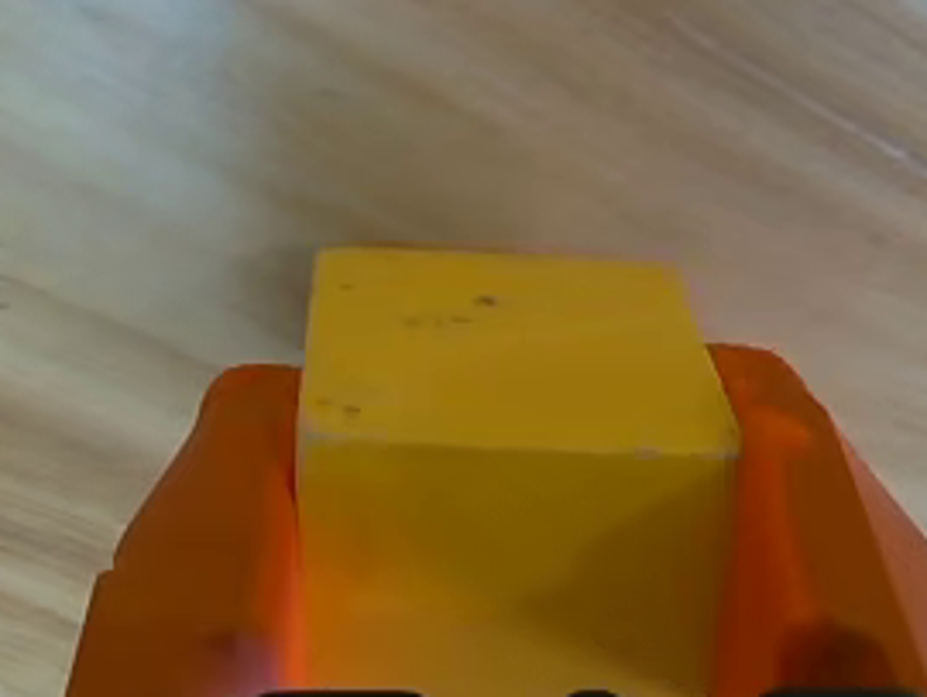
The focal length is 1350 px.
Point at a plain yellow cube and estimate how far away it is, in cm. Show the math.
Pixel: (516, 417)
Opposite edges: (300, 492), (729, 492)
Span in pixels = 729 − 300 = 429 px
True span ≈ 3.9 cm
Distance = focal length × true span / span in pixels = 1350 × 3.9 / 429 = 12.3 cm
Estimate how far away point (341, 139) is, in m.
0.149
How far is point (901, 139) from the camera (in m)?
0.151
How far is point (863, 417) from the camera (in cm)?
16.9
